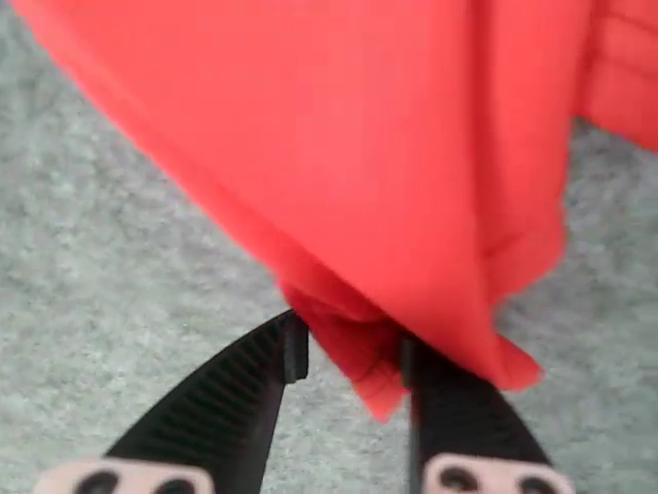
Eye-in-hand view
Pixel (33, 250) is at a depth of 113 mm.
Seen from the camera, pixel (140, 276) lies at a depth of 113 mm.
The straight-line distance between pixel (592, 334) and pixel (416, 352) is 41 mm.
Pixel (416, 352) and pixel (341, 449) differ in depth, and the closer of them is pixel (416, 352).
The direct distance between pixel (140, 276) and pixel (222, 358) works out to 30 mm.
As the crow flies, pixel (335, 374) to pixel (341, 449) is 32 mm.
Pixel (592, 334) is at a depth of 110 mm.
